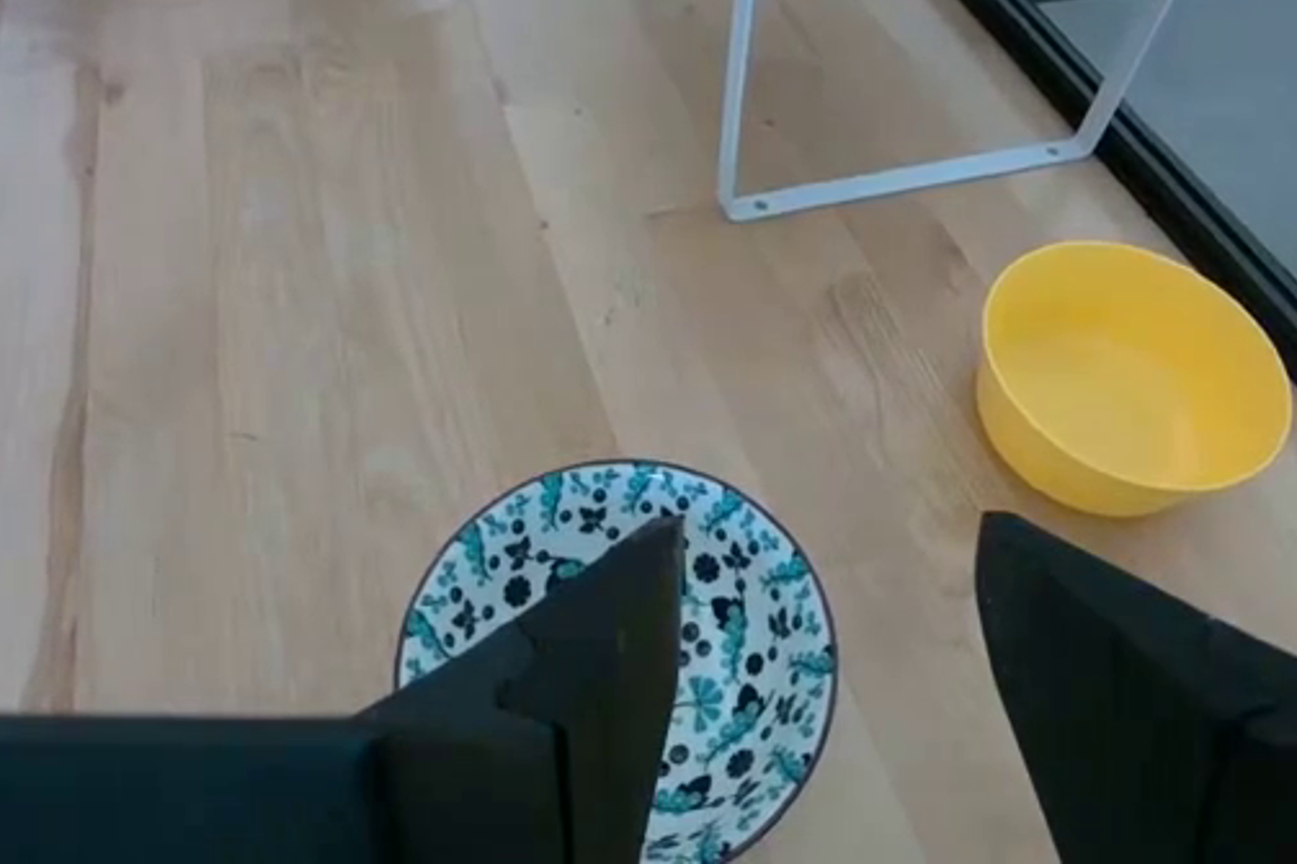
[request] With the yellow mini bowl at (1133, 385) as the reference, is the patterned bowl at (759, 643) to its left or right in the image?
[reply] Left.
[request] The gripper's maximum opening is 60 millimeters. Is the yellow mini bowl at (1133, 385) too wide to go between the fingers? Reply YES or NO.
[reply] YES.
[request] From the yellow mini bowl at (1133, 385), which vertical direction in the image leads to the patterned bowl at (759, 643)? Say up or down.
[reply] Down.
